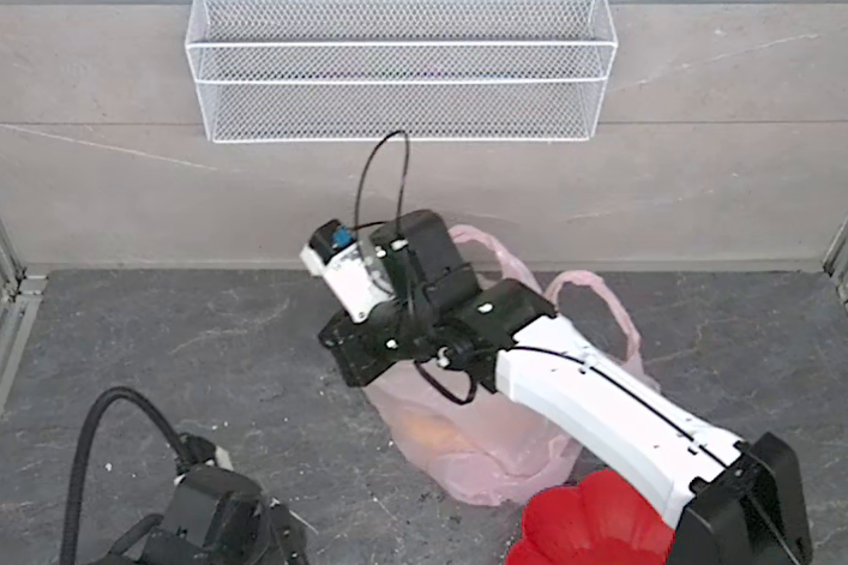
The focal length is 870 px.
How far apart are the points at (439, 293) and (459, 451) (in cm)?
31.1
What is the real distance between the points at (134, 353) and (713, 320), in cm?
77.1
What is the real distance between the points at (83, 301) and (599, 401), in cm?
81.7
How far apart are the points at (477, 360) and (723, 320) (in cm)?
63.0
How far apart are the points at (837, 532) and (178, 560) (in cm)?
74.5
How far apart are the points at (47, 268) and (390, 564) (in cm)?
66.9
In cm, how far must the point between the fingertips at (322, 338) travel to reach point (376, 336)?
12.3
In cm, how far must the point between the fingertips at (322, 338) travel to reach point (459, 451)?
20.8
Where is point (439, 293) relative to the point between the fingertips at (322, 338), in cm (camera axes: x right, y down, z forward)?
11.0, -3.6, -19.0
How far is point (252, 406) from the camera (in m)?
1.078
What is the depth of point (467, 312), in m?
0.685
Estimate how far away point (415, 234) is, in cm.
70.2
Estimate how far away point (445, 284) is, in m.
0.718
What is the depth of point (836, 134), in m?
1.105
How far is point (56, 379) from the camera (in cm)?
111.7
